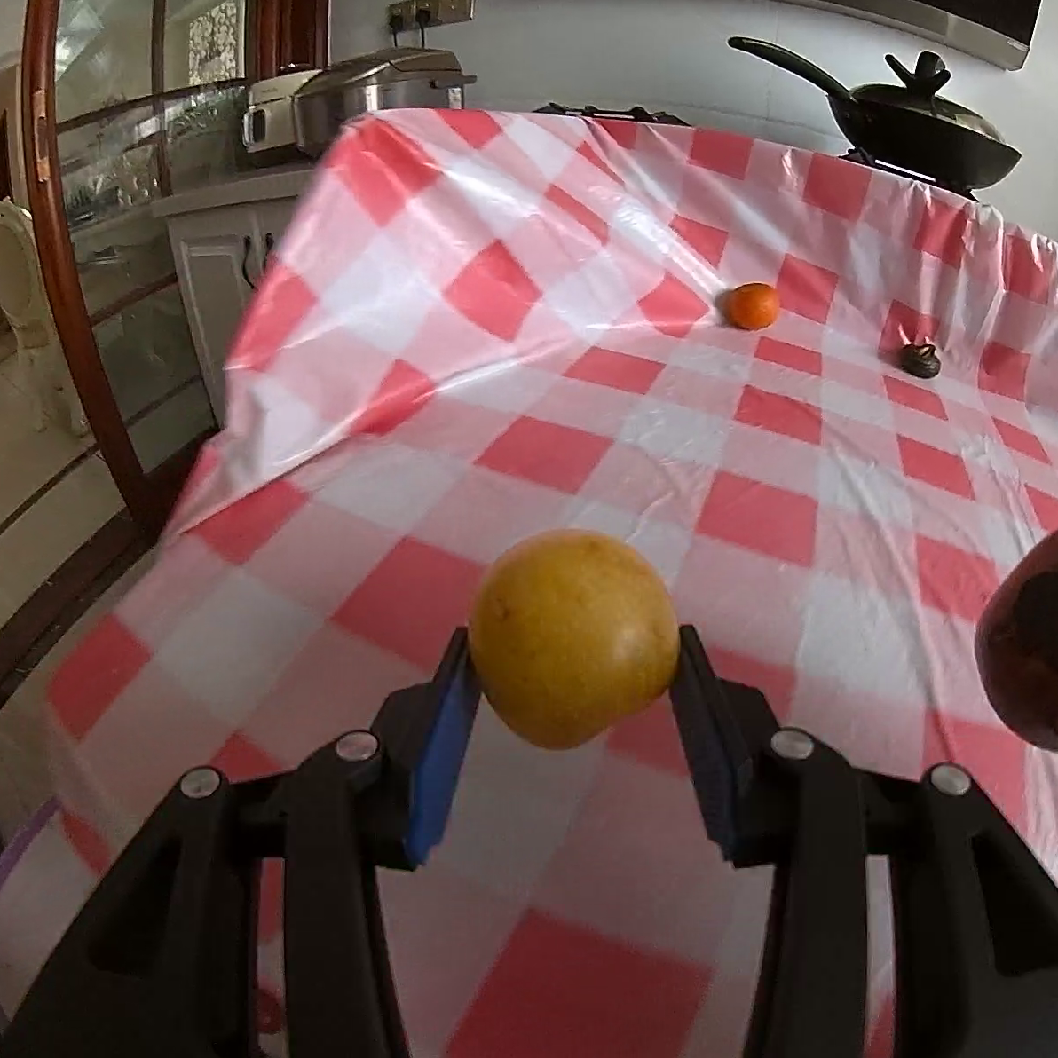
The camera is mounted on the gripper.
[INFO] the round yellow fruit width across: 4.1 centimetres.
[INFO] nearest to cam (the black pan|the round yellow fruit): The round yellow fruit.
